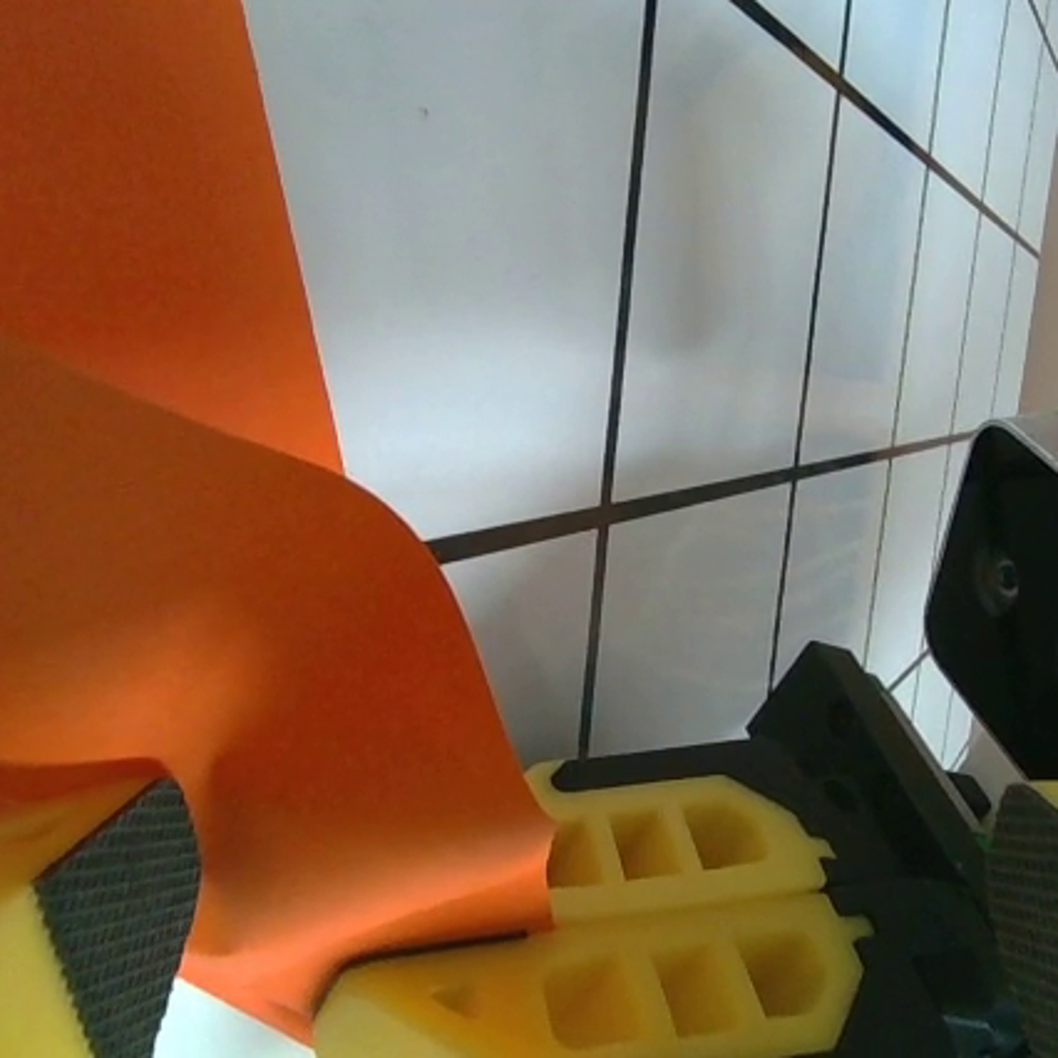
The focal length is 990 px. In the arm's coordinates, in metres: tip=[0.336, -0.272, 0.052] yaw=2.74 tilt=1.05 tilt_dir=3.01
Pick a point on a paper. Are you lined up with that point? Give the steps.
Paper: at (85, 562)
Spot straight below the gripper: (272, 714)
Gap right in the image ≈ -0.027 m
Gap up in the image ≈ 0.029 m
Image right, in the arm's axes = (cos(yaw), sin(yaw)) = (cos(2.74), sin(2.74)) = (-0.920, 0.391)
Image up, in the arm's axes = (-sin(yaw), cos(yaw)) = (-0.391, -0.920)
Move = gap right × image right + gap up × image up = -0.027 × (-0.920, 0.391) + 0.029 × (-0.391, -0.920) = (0.014, -0.037) m
Goal = tip + move = (0.336, -0.272) + (0.014, -0.037) = (0.350, -0.309) m
Length of the move = √(0.014² + (-0.037)²) = 0.040 m
Lined up (within 0.02 m)? 0.040 ≥ 0.02, so no
